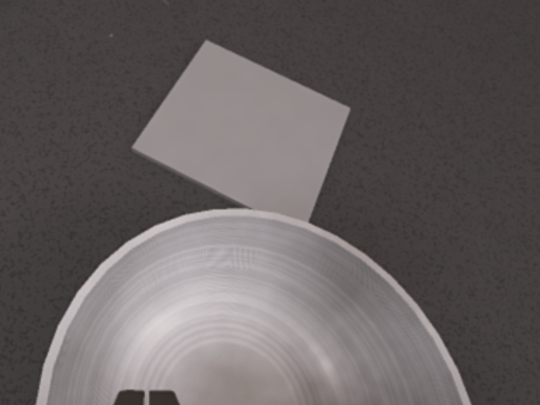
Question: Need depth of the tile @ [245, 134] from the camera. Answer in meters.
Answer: 0.244 meters

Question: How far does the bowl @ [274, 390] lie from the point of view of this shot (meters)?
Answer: 0.180 meters

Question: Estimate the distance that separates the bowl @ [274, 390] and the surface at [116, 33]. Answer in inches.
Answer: 8.8 inches

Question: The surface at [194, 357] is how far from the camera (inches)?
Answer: 6.8 inches

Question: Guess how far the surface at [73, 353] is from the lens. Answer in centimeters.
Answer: 12.9 centimeters

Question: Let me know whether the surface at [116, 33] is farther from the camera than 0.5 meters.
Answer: nope

